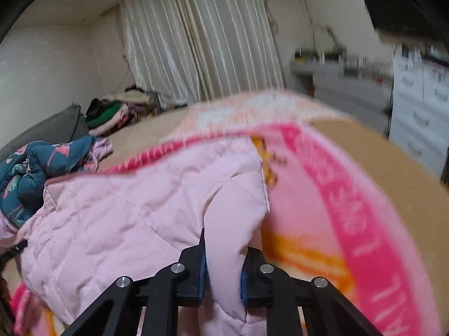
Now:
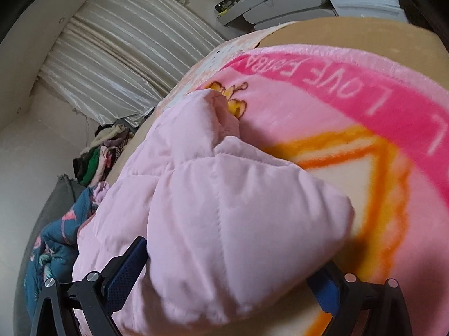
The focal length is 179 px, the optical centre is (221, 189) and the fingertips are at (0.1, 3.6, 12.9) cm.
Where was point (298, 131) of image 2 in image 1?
[302, 235]
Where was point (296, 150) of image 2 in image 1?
[294, 249]
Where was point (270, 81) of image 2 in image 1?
[304, 173]
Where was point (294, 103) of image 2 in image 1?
[311, 210]
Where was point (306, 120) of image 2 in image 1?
[311, 230]
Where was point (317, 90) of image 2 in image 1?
[333, 210]
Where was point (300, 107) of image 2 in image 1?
[313, 216]
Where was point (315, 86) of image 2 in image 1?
[334, 205]
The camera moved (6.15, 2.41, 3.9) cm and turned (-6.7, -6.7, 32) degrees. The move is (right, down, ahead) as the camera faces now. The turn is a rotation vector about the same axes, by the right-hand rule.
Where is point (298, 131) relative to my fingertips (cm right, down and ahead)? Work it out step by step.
In image 1: (302, 235)
Lens distortion: too large to triangulate
Depth by eye ≈ 16.1 cm
Right of the camera ≈ 7.8 cm
Down from the camera ≈ -5.9 cm
From the fingertips = (right, down, depth) - fingertips = (7.8, -5.9, 16.1) - (0.1, 3.6, 12.9) = (7.7, -9.5, 3.2) cm
Between the fingers? no
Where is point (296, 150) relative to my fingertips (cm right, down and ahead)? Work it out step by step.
In image 1: (294, 249)
Lens distortion: too large to triangulate
Depth by eye ≈ 15.2 cm
Right of the camera ≈ 6.9 cm
Down from the camera ≈ -3.7 cm
From the fingertips = (right, down, depth) - fingertips = (6.9, -3.7, 15.2) - (0.1, 3.6, 12.9) = (6.8, -7.3, 2.3) cm
Between the fingers? no
